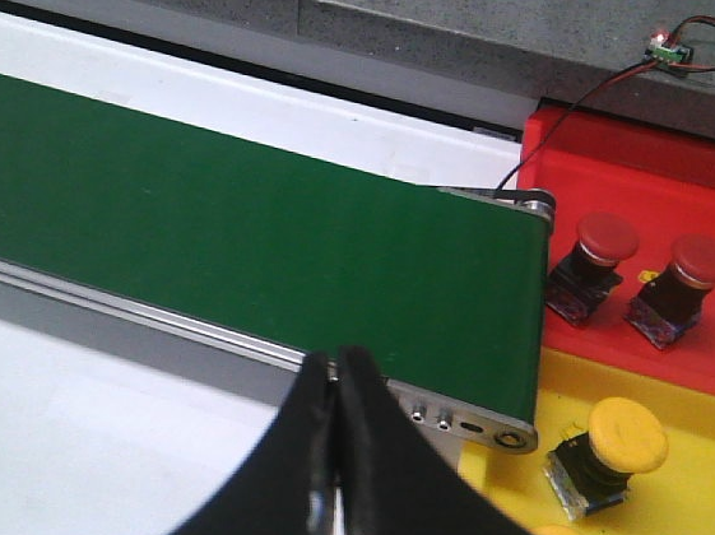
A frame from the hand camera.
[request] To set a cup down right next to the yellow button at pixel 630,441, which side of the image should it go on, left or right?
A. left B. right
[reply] B
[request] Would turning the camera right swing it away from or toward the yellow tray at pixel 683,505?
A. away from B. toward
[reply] B
